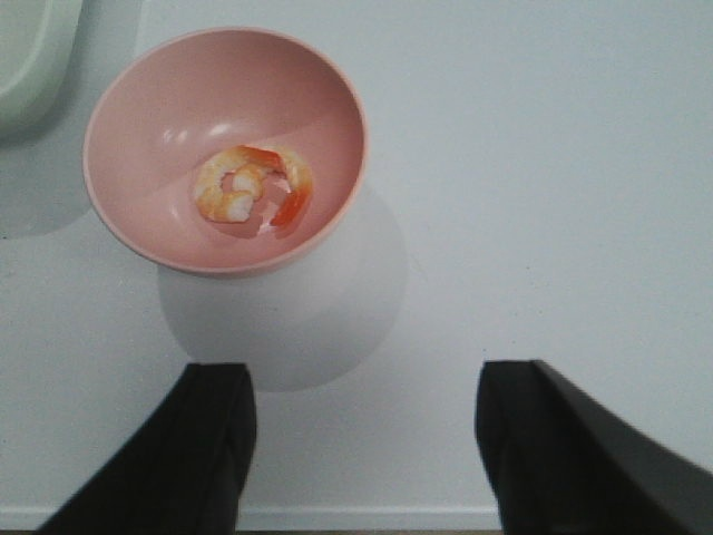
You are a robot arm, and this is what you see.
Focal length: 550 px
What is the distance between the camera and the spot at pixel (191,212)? 0.303 m
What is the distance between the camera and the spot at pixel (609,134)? 0.341 m
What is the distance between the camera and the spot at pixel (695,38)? 0.369 m
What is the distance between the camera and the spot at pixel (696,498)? 0.068 m
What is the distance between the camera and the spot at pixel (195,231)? 0.300 m
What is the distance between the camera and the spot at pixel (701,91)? 0.354 m
